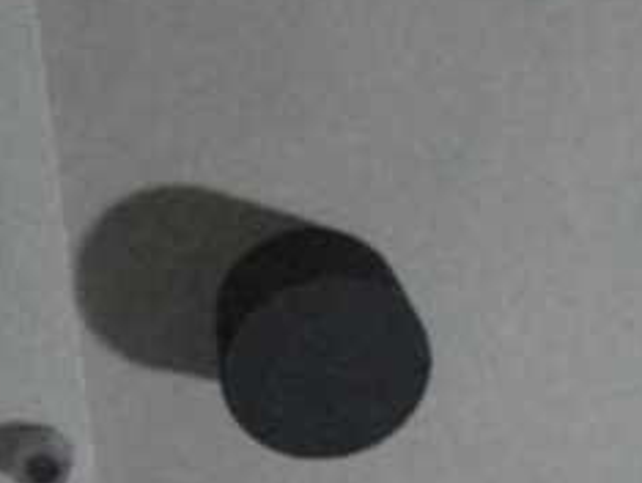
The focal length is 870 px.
What's the length of the vector from the nut seen at (42,476) to the cylinder seen at (319,344) in m?
About 0.076 m
Which sits in front relative to the camera, pixel (613,410) or pixel (91,94)?
Pixel (91,94)
Work out how far the cylinder seen at (319,344) is from the camera's viewpoint. (Unit: m)
About 0.171 m
Next: pixel (569,396) or pixel (536,102), which is closer to the camera?
Pixel (536,102)
Tell me the distance between the camera and pixel (561,190). (Unit: m)
About 0.195 m
Out of pixel (212,418) and pixel (388,281), which is closer in?
Pixel (388,281)
How far is the nut seen at (42,476) from where the picture was taken in m?
About 0.196 m
